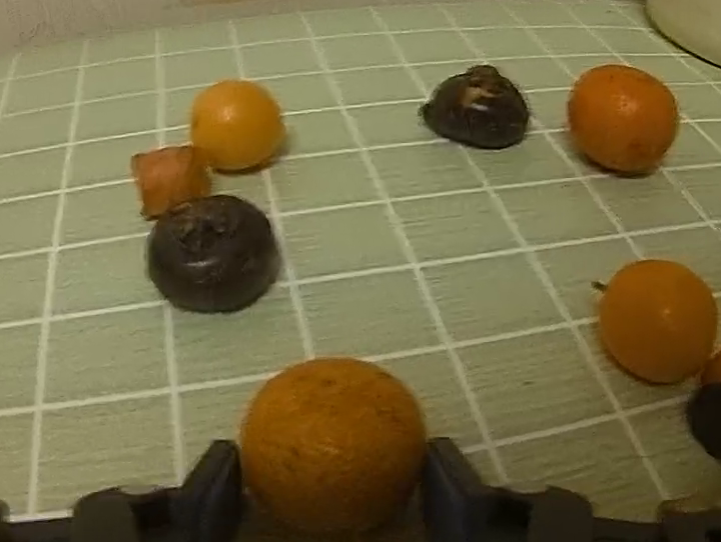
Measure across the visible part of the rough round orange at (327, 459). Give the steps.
Actual size ~ 3.6 cm
Endpoints: (310, 534), (352, 358)
Apparent size = sqrt((352 - 310)**2 + (534 - 358)**2) = 181 px
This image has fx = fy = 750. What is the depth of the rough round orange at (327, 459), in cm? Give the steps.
Distance = focal length * actual size / apparent size = 750 * 3.6 / 181 = 14.9 cm
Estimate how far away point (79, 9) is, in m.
0.376
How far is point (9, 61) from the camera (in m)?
0.347
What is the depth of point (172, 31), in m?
0.364
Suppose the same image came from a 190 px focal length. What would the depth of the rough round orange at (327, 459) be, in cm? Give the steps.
Distance = focal length * actual size / apparent size = 190 * 3.6 / 181 = 3.8 cm
